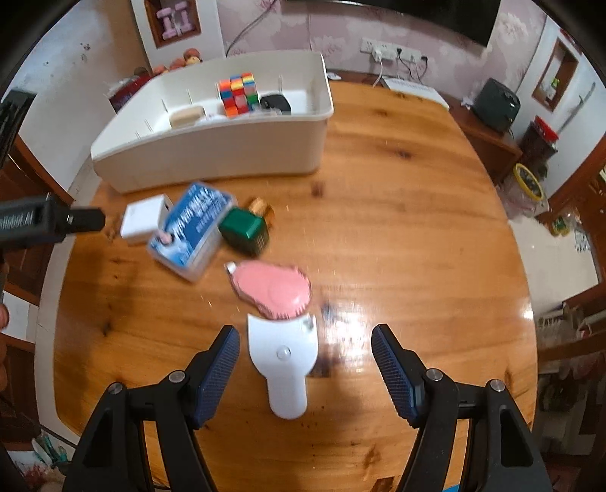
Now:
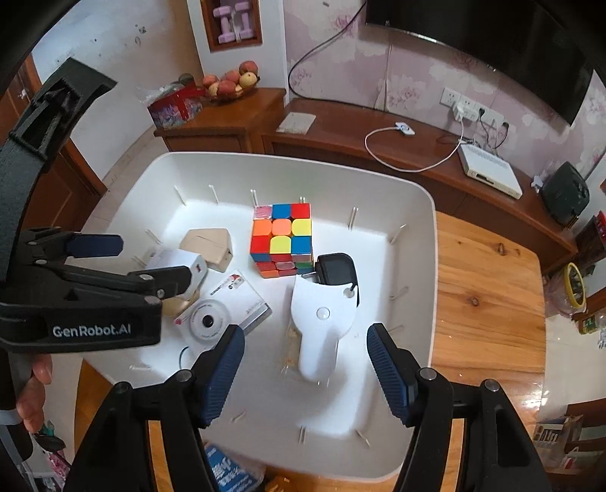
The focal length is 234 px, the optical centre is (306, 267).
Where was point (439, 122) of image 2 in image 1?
[364, 67]
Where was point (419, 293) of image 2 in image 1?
[320, 81]
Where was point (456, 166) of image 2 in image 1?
hidden
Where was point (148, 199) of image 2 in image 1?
[146, 101]
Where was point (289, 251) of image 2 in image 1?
[242, 87]
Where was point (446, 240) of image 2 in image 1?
[351, 91]
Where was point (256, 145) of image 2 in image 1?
hidden
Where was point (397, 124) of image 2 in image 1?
hidden
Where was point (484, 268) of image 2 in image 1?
[386, 101]
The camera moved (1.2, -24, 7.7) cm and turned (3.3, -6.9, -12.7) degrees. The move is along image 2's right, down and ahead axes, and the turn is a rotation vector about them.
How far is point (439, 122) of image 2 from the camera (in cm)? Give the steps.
Match in image 1: (364, 67)
Lens distortion: too large to triangulate
Depth ≈ 82.1 cm
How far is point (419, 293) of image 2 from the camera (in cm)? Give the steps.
Match in image 1: (320, 81)
Lens distortion: too large to triangulate
Depth ≈ 16.7 cm
